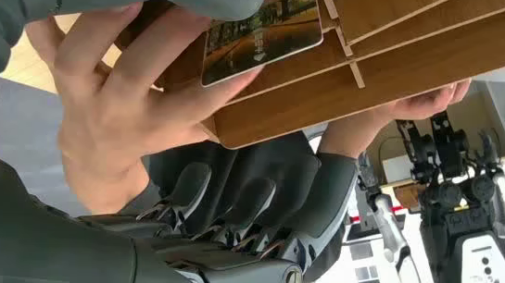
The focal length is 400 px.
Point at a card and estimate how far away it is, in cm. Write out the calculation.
Position in the image: (262, 36)
Opposite edges: (203, 58), (319, 14)
Size in the image = sqrt((319 - 203)^2 + (58 - 14)^2) = 124 px
Real size: about 5.3 cm
Depth = focal length * real size / size in the image = 400 * 5.3 / 124 = 17.1 cm
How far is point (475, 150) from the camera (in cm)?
214.8
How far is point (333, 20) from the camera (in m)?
0.190
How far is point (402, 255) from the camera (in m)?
1.826
